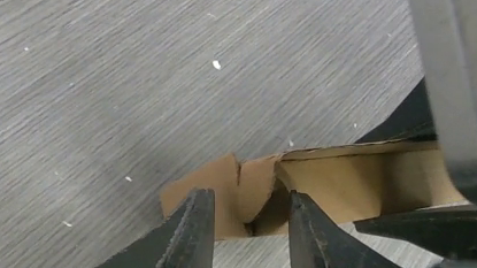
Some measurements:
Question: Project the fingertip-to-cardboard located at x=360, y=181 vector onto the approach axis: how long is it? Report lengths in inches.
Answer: 0.7 in more.

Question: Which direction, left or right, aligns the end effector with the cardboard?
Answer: My answer: right.

